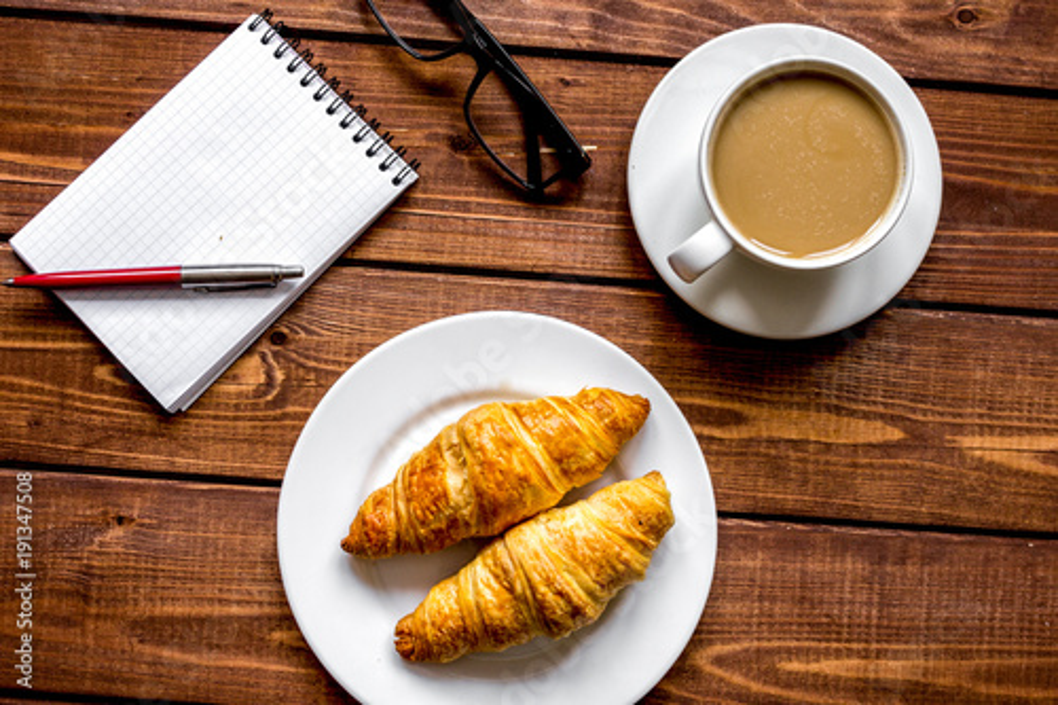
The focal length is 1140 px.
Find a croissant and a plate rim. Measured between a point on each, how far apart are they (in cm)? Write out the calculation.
Croissant: pixel (496, 471), depth ≈ 47.1 cm
Plate rim: pixel (460, 320), depth ≈ 49.4 cm
Gap across the image ≈ 6.5 cm
Depth gap = 49.4 - 47.1 = 2.3 cm
Distance = √(gap across the image² + depth gap²) = √(6.5² + 2.3²) = 6.9 cm
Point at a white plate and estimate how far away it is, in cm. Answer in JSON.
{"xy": [688, 210], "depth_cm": 49.5}
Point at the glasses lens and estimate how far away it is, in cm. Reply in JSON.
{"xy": [517, 132], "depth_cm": 52.3}
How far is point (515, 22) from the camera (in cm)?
52.2
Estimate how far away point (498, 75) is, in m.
0.52
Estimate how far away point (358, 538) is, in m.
0.48
